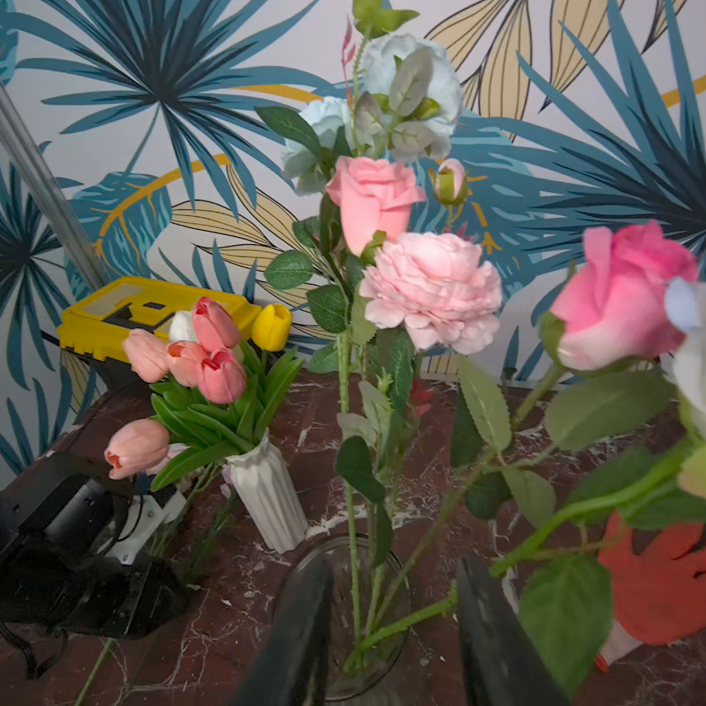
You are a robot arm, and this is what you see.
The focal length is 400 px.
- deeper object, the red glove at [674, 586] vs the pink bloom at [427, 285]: The red glove
